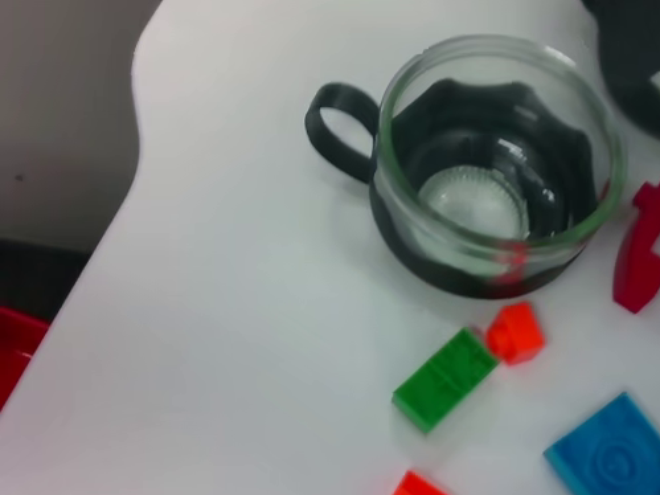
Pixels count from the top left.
Determine whether the teacup is wider than 20 cm. No.
Tell me the distance between the camera and the teacup. (Unit: cm) The teacup appears at a camera distance of 28.3 cm.
Measure the straight-line distance from the blue block at (x=615, y=463) to the teacup at (x=496, y=183). (Unit: cm) Taking depth into account, the blue block and the teacup are 10.4 cm apart.
What's the depth to the blue block in cm? The distance from the camera to the blue block is 24.6 cm.
